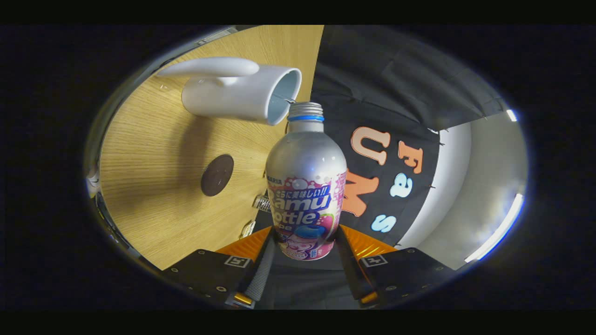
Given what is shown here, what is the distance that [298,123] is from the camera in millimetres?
101

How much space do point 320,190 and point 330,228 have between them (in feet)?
0.148

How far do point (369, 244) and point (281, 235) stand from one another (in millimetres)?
74

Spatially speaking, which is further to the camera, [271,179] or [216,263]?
[271,179]

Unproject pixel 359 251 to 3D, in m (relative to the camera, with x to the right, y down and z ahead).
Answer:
(0.041, 0.066, 0.087)

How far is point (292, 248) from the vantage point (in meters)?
0.119

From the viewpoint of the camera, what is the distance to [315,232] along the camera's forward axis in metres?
0.109

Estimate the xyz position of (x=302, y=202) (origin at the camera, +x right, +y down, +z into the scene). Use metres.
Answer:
(0.000, 0.024, 0.099)

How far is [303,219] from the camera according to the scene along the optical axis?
10.5 centimetres

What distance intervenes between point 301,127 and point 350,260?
111mm

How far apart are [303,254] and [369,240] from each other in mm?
61

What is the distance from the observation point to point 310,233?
10.9 centimetres

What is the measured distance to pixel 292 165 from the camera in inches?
3.69

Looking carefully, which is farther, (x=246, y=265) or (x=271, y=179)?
(x=271, y=179)

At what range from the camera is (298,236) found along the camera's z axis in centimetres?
11.1

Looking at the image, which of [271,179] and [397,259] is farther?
[271,179]

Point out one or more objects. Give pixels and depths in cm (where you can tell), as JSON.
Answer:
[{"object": "white cup", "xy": [237, 95]}, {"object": "wooden table", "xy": [153, 186]}, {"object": "bottle", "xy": [306, 186], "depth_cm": 9.5}, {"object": "round dark coaster", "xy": [217, 175]}]

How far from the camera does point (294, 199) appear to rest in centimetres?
9.9
